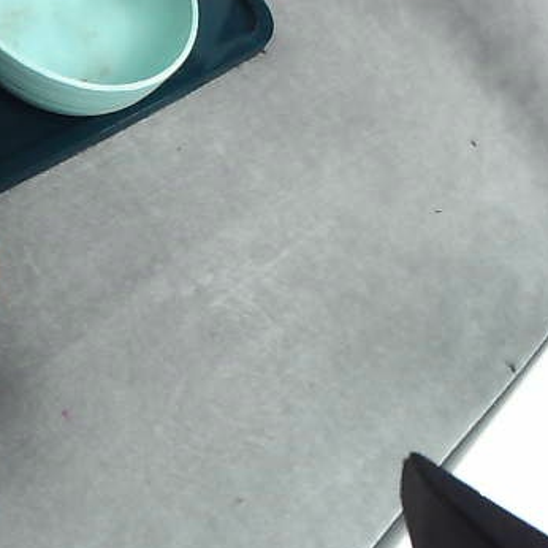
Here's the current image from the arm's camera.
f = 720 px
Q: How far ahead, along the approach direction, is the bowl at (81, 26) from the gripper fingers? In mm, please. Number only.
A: 308
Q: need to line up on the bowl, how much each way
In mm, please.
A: 65 to the left, 76 up
